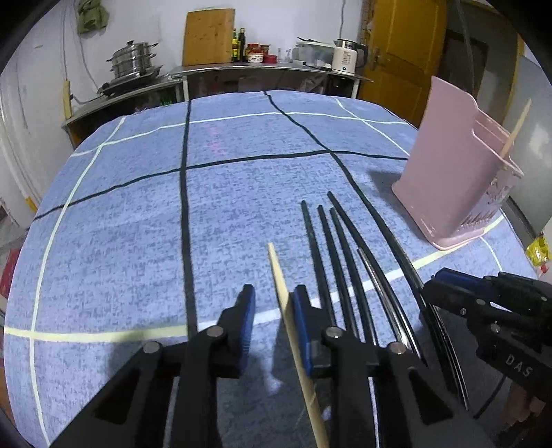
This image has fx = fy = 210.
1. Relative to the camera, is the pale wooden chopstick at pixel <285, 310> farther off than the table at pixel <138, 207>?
no
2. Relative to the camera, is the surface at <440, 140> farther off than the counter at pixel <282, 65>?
no
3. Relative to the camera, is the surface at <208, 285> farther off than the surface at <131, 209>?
no
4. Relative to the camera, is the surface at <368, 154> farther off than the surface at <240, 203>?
yes
